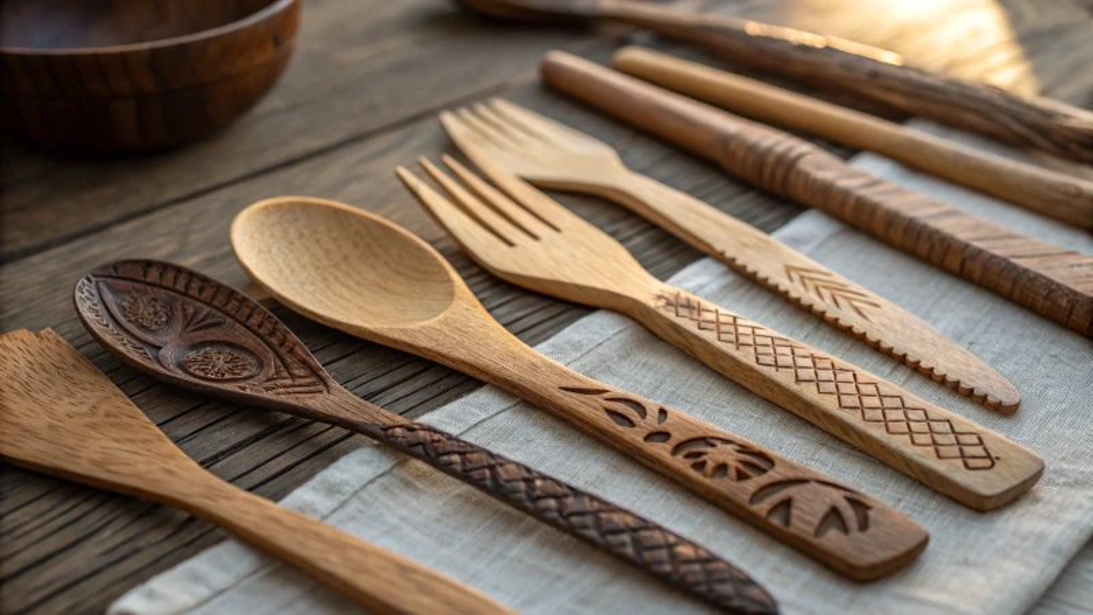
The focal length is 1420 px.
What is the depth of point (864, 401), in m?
0.312
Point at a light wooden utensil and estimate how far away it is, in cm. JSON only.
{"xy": [466, 339], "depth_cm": 33.6}
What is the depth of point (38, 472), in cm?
30.5
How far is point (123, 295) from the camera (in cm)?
34.2
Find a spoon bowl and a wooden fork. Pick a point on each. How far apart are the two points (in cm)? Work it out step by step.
Spoon bowl: pixel (343, 263), depth ≈ 36.3 cm
Wooden fork: pixel (723, 338), depth ≈ 33.5 cm
Difference across the image ≈ 9.5 cm
Depth difference = 36.3 − 33.5 = 2.8 cm
Straight-line distance = √(difference across the image² + depth difference²) = √(9.5² + 2.8²) = 9.9 cm
